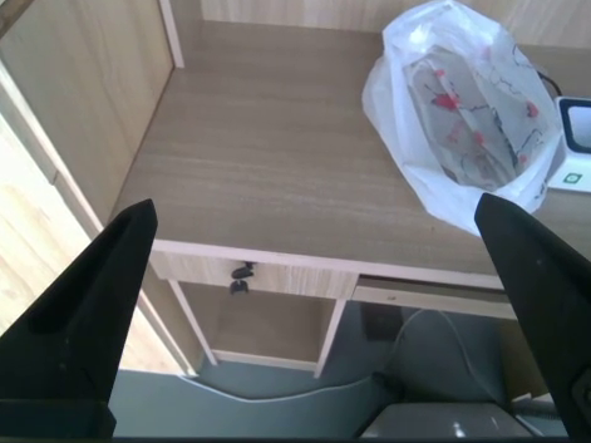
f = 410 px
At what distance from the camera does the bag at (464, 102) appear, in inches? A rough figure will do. 24 in
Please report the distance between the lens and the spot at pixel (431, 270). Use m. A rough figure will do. 0.47 m
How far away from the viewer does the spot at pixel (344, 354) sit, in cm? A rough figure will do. 108 cm
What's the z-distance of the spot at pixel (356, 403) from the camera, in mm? 1009 mm
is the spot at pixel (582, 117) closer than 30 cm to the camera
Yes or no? no
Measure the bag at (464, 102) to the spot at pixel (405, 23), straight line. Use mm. 145 mm
